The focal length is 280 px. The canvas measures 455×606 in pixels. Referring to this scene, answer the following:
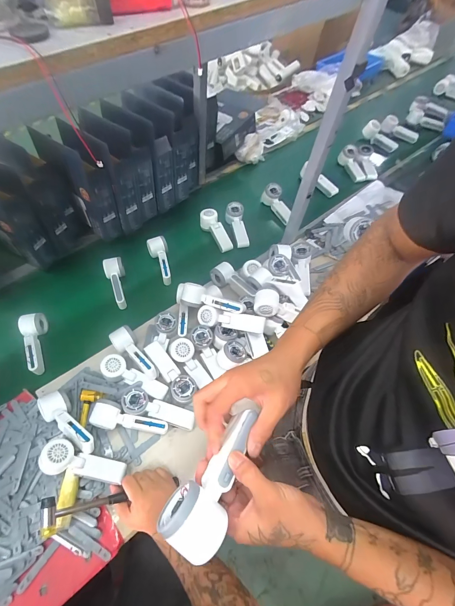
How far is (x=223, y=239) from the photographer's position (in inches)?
37.84

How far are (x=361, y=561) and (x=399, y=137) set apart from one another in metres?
1.710

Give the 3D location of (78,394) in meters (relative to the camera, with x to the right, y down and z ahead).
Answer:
(-0.358, 0.221, 0.600)

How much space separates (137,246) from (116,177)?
20.6 centimetres

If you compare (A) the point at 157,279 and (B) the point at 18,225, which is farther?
(A) the point at 157,279

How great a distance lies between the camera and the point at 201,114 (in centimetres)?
97.2

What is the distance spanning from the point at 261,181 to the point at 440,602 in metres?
1.277

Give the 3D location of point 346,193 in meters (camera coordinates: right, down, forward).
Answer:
(0.435, -0.404, 1.220)

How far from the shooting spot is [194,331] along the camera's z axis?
26.95 inches

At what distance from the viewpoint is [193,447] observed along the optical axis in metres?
0.579

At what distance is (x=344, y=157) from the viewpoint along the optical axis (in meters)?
1.318

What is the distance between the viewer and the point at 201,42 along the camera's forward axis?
0.395 m

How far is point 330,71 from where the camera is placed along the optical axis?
1710 millimetres

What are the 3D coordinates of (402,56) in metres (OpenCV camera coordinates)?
(0.962, -1.379, 1.954)

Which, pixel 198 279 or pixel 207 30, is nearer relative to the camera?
pixel 207 30

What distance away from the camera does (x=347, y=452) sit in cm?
33.6

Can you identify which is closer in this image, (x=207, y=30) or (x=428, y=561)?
(x=428, y=561)

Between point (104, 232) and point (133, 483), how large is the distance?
0.728 m

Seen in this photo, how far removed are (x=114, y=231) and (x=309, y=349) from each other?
2.516 feet

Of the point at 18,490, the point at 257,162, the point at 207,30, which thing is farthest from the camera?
the point at 257,162

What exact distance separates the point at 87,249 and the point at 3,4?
2.105 feet

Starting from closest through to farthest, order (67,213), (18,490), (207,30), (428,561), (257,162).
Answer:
(428,561), (207,30), (18,490), (67,213), (257,162)

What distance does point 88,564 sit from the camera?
0.437m
